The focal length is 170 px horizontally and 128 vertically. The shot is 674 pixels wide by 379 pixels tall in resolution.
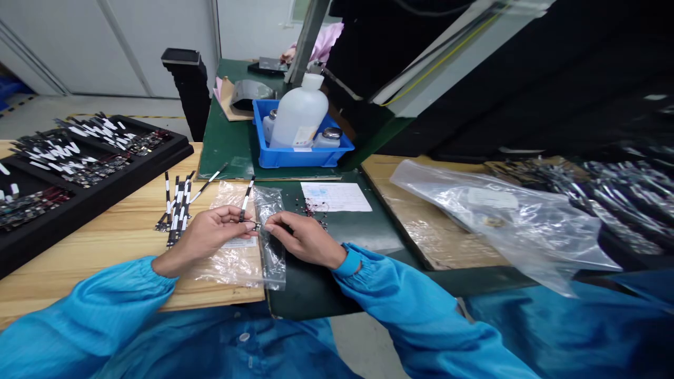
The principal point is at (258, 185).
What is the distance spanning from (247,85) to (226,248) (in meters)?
0.782

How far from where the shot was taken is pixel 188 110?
942mm

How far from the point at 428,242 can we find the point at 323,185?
0.245 m

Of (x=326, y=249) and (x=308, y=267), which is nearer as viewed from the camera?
(x=326, y=249)

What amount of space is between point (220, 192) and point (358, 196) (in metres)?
0.330

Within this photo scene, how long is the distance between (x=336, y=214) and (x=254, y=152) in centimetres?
28.8

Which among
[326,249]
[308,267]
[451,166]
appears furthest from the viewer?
[451,166]

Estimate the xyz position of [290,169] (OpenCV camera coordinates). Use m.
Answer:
(0.080, -0.054, 0.418)

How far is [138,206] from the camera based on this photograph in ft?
1.110

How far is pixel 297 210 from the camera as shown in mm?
355

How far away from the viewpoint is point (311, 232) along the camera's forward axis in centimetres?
23.8

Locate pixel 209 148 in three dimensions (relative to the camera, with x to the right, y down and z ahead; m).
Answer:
(-0.132, -0.132, 0.450)

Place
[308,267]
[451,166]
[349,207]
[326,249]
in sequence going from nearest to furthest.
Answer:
1. [326,249]
2. [308,267]
3. [349,207]
4. [451,166]

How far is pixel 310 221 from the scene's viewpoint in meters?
0.249

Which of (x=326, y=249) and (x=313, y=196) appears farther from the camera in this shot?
(x=313, y=196)

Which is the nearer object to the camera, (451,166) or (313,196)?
(313,196)

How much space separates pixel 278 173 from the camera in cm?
41.0

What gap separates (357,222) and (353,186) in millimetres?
125

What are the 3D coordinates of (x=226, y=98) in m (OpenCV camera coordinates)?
(-0.115, -0.412, 0.594)

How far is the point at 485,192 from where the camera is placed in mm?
333

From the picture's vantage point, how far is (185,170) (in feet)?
1.351

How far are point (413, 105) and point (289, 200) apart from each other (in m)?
0.297

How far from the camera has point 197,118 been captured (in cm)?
95.4
